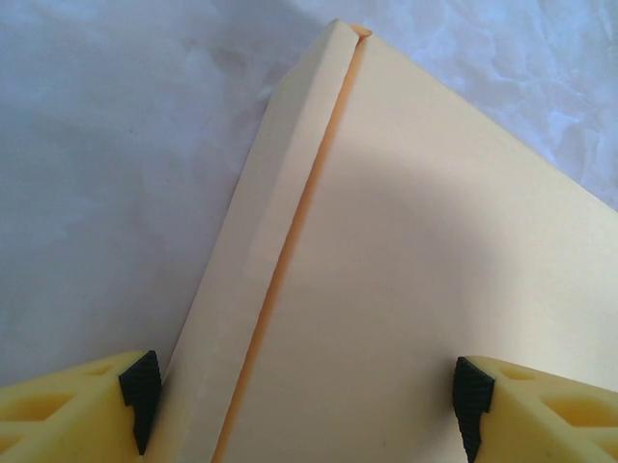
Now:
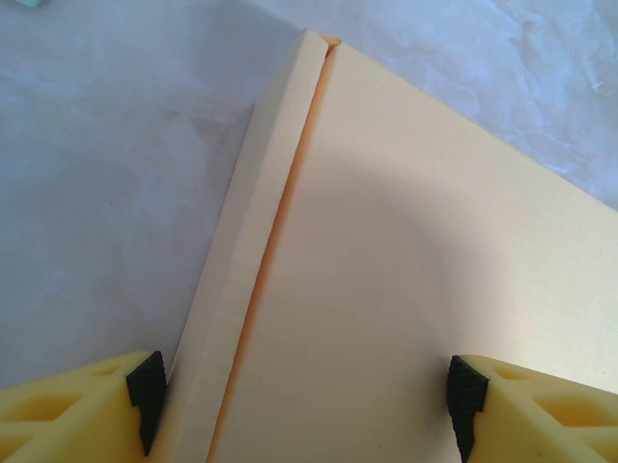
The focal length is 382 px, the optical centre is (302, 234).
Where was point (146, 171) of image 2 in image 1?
[165, 100]
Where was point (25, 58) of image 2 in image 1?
out of view
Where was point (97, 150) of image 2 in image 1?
[114, 76]
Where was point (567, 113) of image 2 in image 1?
[581, 61]
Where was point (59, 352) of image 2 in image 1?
[83, 281]
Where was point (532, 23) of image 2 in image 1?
out of view
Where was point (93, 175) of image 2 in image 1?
[111, 101]
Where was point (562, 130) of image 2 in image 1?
[575, 79]
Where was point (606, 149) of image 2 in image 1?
out of view
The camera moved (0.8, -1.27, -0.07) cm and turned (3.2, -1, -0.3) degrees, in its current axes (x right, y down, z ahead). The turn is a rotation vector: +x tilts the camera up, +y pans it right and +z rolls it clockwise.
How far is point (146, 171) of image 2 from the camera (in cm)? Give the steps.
Match in image 1: (165, 100)
Lens distortion: small
Corrected for the turn = (165, 100) rotated by (-3.2, 1, 0.3) degrees = (175, 124)
Shift in y = 124 - 171 = -47 px
Pixels from centre = 124 - 234 = -110 px
Depth = (focal length × move down - pixels from centre × move ahead) / shift = (382 × (-1.27) - (-110) × (-0.07)) / (-47) = (-485.14 - 7.7) / (-47) = -492.84 / (-47) = 10.5 cm
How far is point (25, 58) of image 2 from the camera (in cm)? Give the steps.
Match in image 1: out of view, so can't triangulate
Depth ≈ 9.1 cm
